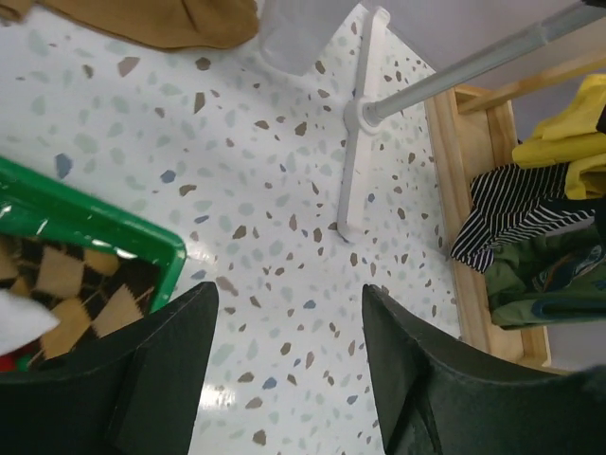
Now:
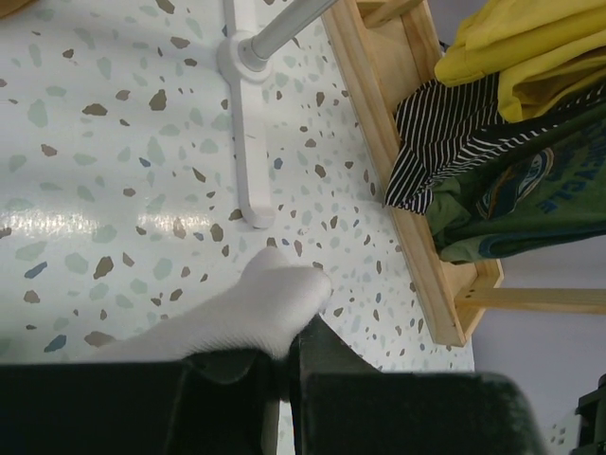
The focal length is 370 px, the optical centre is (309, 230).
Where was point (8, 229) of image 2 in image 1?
[194, 186]
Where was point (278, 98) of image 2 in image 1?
[381, 149]
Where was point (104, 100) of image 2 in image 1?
[269, 119]
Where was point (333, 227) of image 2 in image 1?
[403, 262]
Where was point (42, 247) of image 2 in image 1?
[209, 205]
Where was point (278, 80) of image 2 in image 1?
[384, 136]
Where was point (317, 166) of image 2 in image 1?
[400, 209]
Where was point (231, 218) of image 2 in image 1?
[329, 227]
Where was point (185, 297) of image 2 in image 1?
[285, 275]
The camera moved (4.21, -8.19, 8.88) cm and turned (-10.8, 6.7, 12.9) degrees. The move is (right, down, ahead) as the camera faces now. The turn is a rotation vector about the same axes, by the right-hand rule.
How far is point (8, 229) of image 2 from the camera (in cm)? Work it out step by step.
Match in image 1: (194, 186)
Lens distortion: small
With the camera's turn undone = (194, 186) rotated by (10.8, -6.7, -12.9) degrees = (124, 144)
Shift in x = 124 − 8 = 116 px
Pixels from centre = 124 − 309 = -185 px
Depth = (focal length × move right − pixels from centre × move ahead) / shift = (370 × 4.21 − (-185) × 8.88) / 116 = (1557.7 − (-1642.8)) / 116 = 3200.5 / 116 = 27.6 cm
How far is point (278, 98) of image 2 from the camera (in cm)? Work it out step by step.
Match in image 1: (381, 149)
Lens distortion: small
With the camera's turn undone = (381, 149) rotated by (10.8, -6.7, -12.9) degrees = (311, 64)
Shift in y = 64 − 98 = -34 px
Pixels from centre = 64 − 230 = -166 px
Depth = (focal length × move down − pixels from centre × move ahead) / shift = (370 × (-8.19) − (-166) × 8.88) / (-34) = (-3030.3 − (-1474.08)) / (-34) = -1556.22 / (-34) = 45.8 cm
